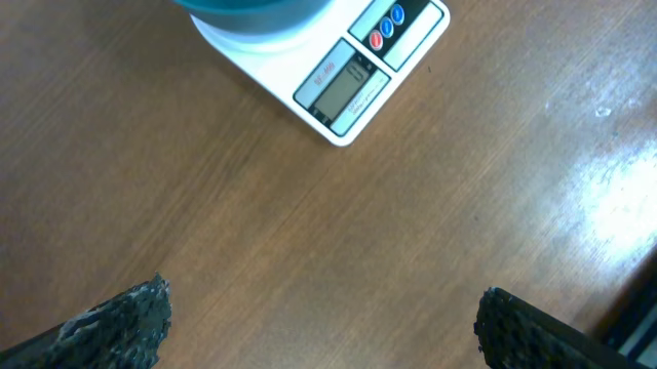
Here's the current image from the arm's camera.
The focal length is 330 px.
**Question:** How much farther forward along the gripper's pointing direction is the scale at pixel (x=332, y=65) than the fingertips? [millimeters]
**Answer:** 228

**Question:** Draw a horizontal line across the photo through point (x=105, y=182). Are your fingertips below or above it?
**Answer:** below

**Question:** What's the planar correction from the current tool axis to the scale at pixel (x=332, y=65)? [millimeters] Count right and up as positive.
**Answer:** [3, 39]

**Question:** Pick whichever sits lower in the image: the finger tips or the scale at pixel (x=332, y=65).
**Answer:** the finger tips

